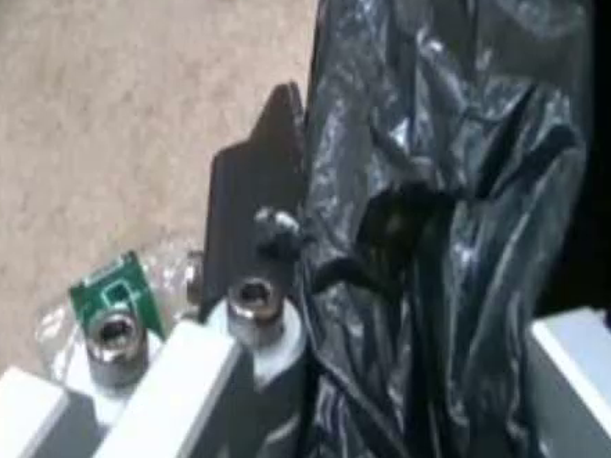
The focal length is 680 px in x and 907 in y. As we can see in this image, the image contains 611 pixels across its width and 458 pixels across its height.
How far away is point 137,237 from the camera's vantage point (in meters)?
0.552

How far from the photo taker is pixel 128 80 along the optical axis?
65.2 centimetres

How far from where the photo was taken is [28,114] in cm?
64.0

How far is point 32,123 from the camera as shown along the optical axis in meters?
0.632

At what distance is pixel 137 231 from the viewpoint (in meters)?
0.555

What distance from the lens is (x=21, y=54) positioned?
0.690 meters

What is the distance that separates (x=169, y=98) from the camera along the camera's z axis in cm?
63.2
